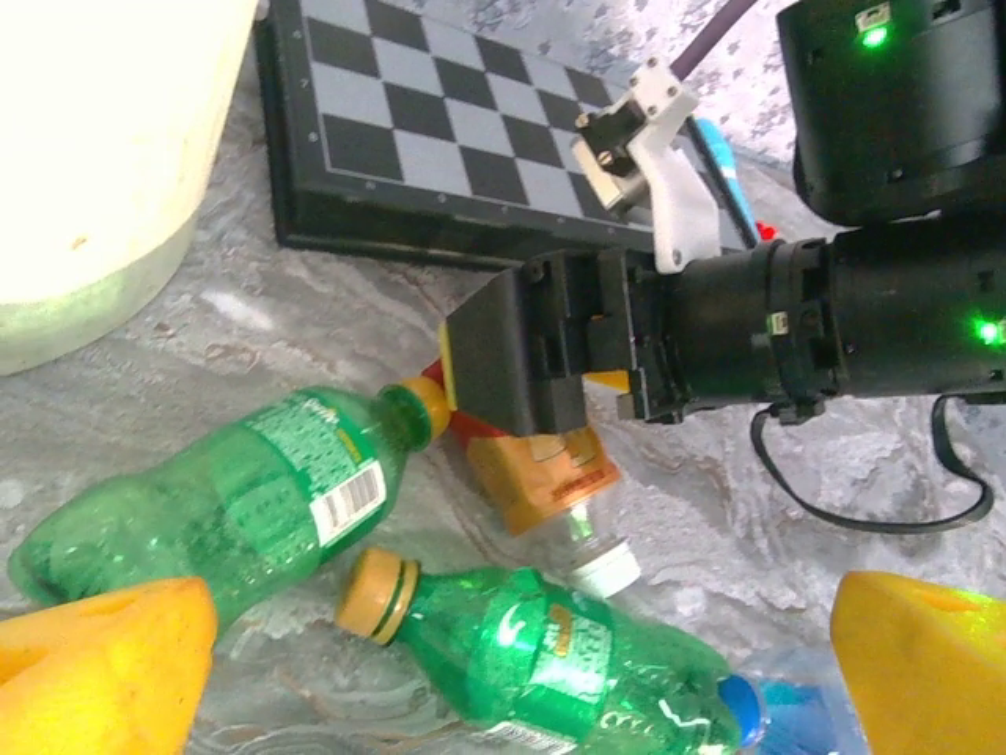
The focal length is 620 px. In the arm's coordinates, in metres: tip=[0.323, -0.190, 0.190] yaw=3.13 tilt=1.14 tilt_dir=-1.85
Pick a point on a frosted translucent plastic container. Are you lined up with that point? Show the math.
Frosted translucent plastic container: at (117, 85)
Spot straight below the gripper: (277, 727)
Error right in the image: about -0.094 m
Error up in the image: about 0.121 m
Image right, in the arm's axes = (cos(yaw), sin(yaw)) = (cos(3.13), sin(3.13)) = (-1.000, 0.012)
Image up, in the arm's axes = (-sin(yaw), cos(yaw)) = (-0.012, -1.000)
Move = error right * image right + error up * image up = -0.094 * (-1.000, 0.012) + 0.121 * (-0.012, -1.000) = (0.093, -0.122) m
Target = tip + move = (0.323, -0.190) + (0.093, -0.122) = (0.416, -0.312) m
Length of the move = sqrt(0.093^2 + (-0.122)^2) = 0.153 m
Lined up (within 0.02 m)? 0.153 >= 0.02, so no
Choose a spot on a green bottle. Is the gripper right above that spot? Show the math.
Green bottle: at (285, 486)
Spot straight below the gripper: (277, 727)
Error right in the image: about -0.024 m
Error up in the image: about 0.061 m
Image right, in the arm's axes = (cos(yaw), sin(yaw)) = (cos(3.13), sin(3.13)) = (-1.000, 0.012)
Image up, in the arm's axes = (-sin(yaw), cos(yaw)) = (-0.012, -1.000)
Move = error right * image right + error up * image up = -0.024 * (-1.000, 0.012) + 0.061 * (-0.012, -1.000) = (0.023, -0.061) m
Target = tip + move = (0.323, -0.190) + (0.023, -0.061) = (0.346, -0.251) m
Length of the move = sqrt(0.023^2 + (-0.061)^2) = 0.065 m
Lined up (within 0.02 m)? 0.065 >= 0.02, so no
